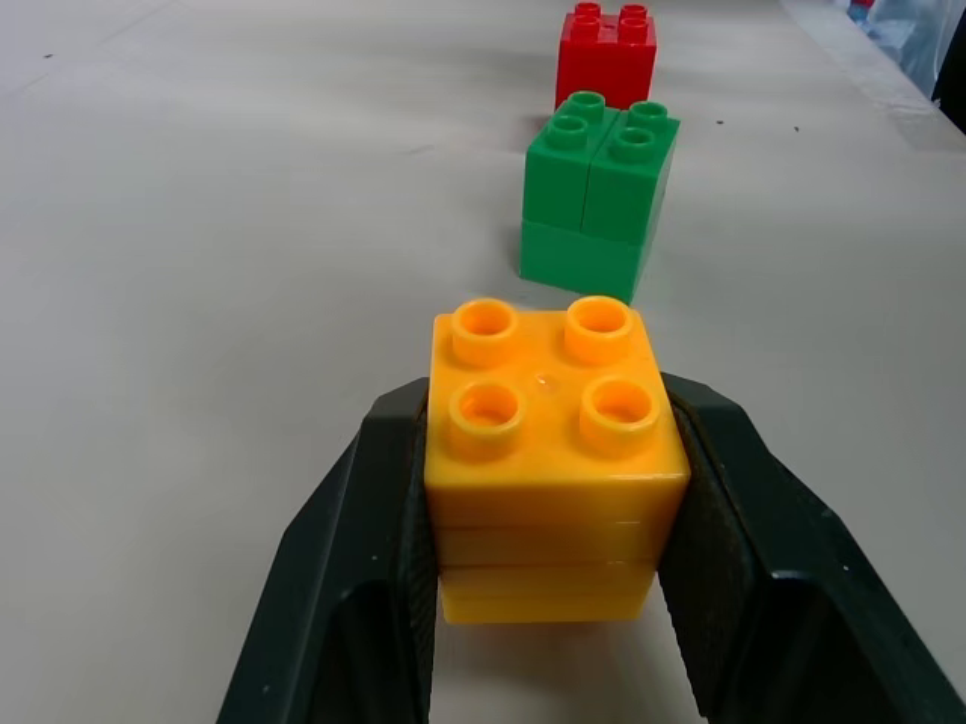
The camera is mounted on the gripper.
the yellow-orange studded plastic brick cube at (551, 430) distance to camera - 76 millimeters.
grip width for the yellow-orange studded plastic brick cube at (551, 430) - 32 millimeters.
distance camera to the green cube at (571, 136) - 139 millimeters.
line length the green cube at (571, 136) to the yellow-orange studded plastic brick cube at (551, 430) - 89 millimeters.
